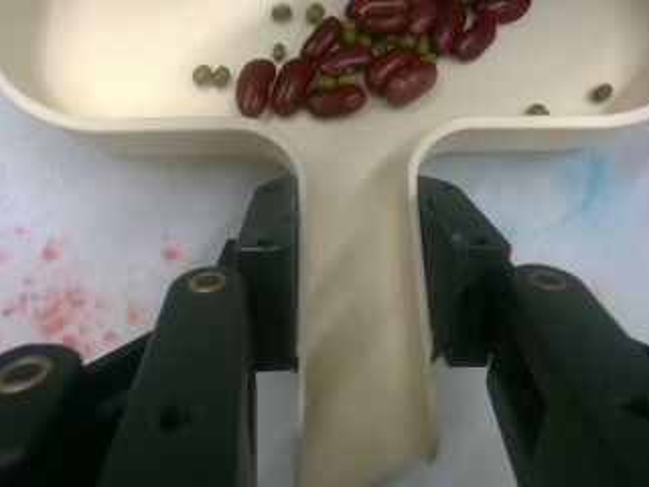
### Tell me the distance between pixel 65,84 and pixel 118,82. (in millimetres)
13 millimetres

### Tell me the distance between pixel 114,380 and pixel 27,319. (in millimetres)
71 millimetres

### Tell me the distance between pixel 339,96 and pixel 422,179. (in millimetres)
29 millimetres

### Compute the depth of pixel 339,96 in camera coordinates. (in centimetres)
10.7 centimetres

